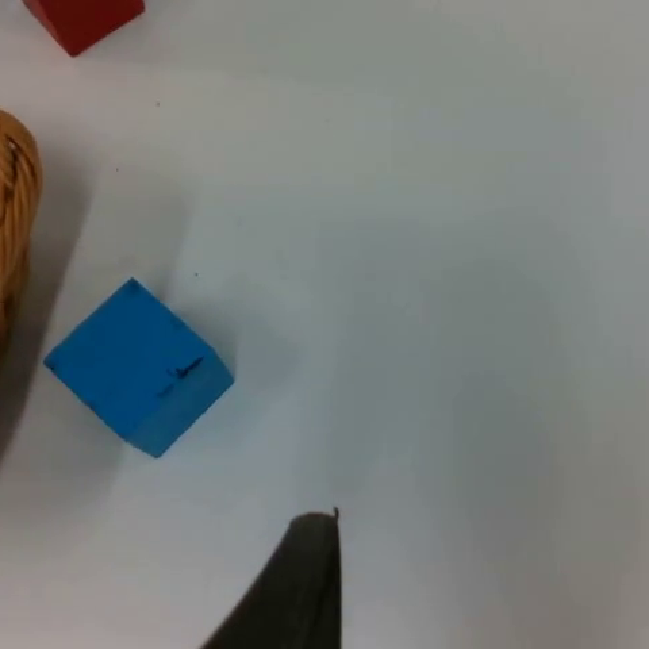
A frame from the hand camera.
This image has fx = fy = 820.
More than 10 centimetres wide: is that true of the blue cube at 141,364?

no

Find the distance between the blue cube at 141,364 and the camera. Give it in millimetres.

327 millimetres

